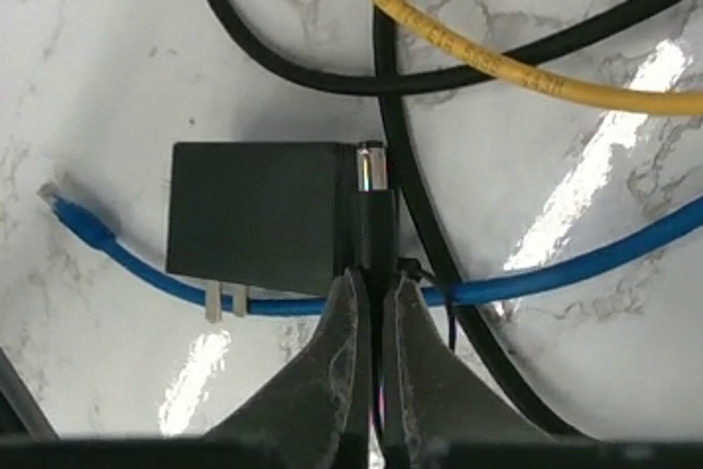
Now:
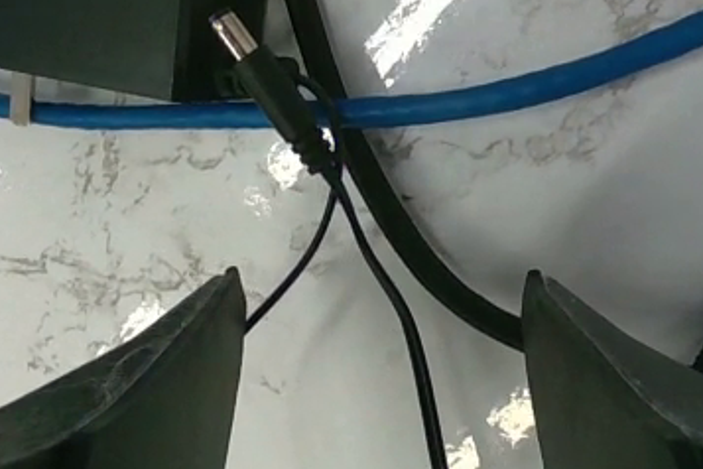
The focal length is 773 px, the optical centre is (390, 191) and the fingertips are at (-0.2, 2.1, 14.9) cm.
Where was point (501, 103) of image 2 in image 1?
[568, 276]
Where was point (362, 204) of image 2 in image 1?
[477, 359]
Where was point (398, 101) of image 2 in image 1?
[494, 282]
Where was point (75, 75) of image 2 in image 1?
[274, 284]
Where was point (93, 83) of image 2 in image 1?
[286, 289]
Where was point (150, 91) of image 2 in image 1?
[320, 291]
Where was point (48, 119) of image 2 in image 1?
[258, 311]
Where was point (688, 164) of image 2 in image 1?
out of view
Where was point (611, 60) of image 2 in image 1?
[639, 240]
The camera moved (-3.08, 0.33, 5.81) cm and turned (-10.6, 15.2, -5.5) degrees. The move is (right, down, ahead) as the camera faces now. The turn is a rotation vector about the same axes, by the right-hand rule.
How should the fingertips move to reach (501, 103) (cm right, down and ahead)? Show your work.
Same point in image 1: (568, 276)
Lens distortion: small
With the camera's turn undone = (568, 276) rotated by (10.6, -15.2, 5.5) degrees = (357, 138)
Disparity in x = 357 − 501 = -144 px
Pixels from centre = 357 − 390 = -33 px
Depth = (focal length × move right − pixels from centre × move ahead) ÷ disparity = (773 × (-3.08) − (-33) × 5.81) ÷ (-144) = (-2380.84 − (-191.73)) ÷ (-144) = -2189.11 ÷ (-144) = 15.2 cm
Right of the camera = (x − centre x) × depth ÷ focal length = (501 − 390) × 15.2 ÷ 773 = 2.2 cm
Down from the camera = (y − centre y) × depth ÷ focal length = (103 − 191) × 15.2 ÷ 773 = -1.7 cm
Offset = (right, down, depth) − fingertips = (2.2, -1.7, 15.2) − (-0.2, 2.1, 14.9) = (2.4, -3.8, 0.3) cm
Between the fingers? no
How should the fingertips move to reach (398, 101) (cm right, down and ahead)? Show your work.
Same point in image 1: (494, 282)
Lens distortion: small
With the camera's turn undone = (494, 282) rotated by (10.6, -15.2, 5.5) degrees = (285, 137)
Disparity in x = 285 − 398 = -113 px
Pixels from centre = 285 − 390 = -105 px
Depth = (focal length × move right − pixels from centre × move ahead) ÷ disparity = (773 × (-3.08) − (-105) × 5.81) ÷ (-113) = (-2380.84 − (-610.05)) ÷ (-113) = -1770.79 ÷ (-113) = 15.7 cm
Right of the camera = (x − centre x) × depth ÷ focal length = (398 − 390) × 15.7 ÷ 773 = 0.2 cm
Down from the camera = (y − centre y) × depth ÷ focal length = (101 − 191) × 15.7 ÷ 773 = -1.8 cm
Offset = (right, down, depth) − fingertips = (0.2, -1.8, 15.7) − (-0.2, 2.1, 14.9) = (0.4, -3.9, 0.8) cm
Between the fingers? no
